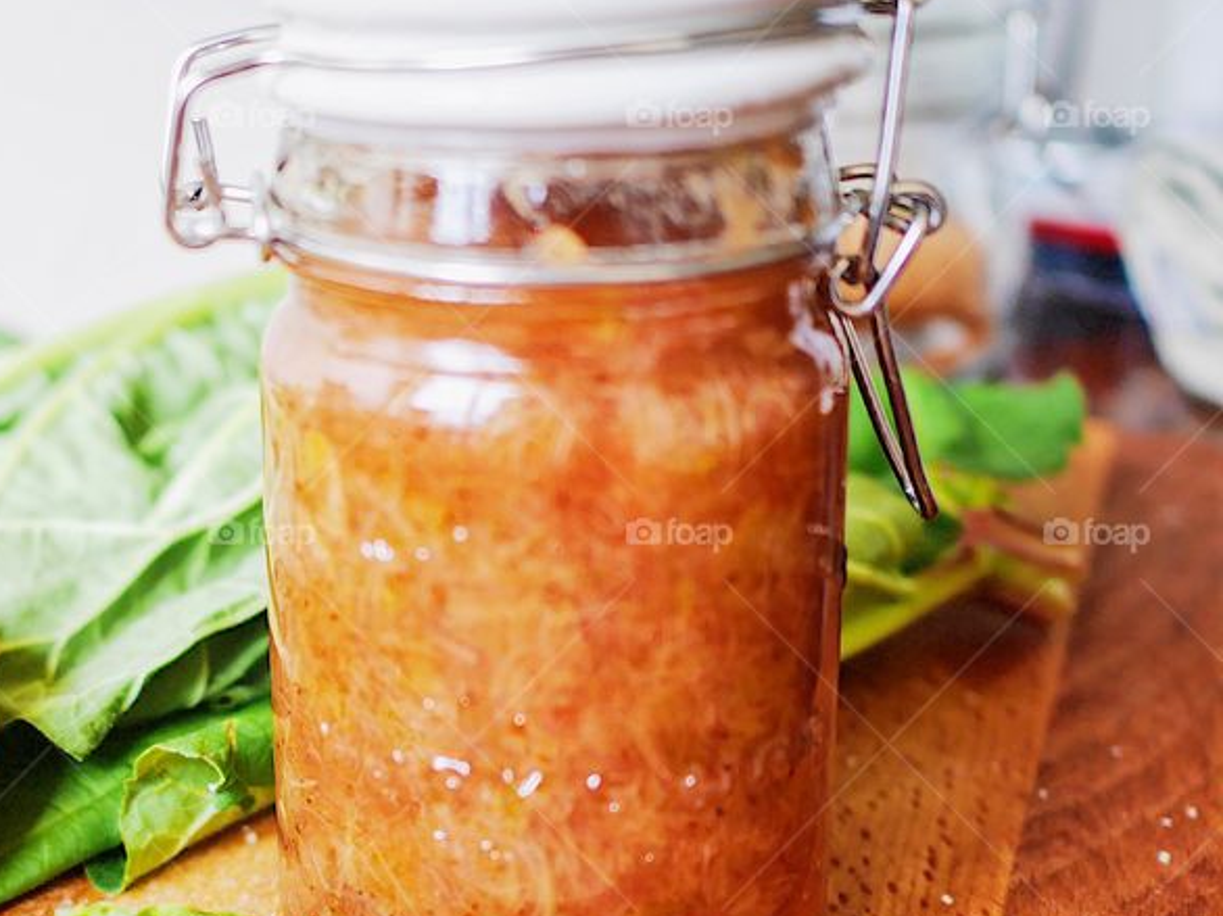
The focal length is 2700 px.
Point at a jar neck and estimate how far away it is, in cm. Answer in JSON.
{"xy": [554, 205], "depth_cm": 36.2}
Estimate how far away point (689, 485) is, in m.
0.370
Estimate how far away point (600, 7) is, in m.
0.342
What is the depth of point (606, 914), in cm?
39.4
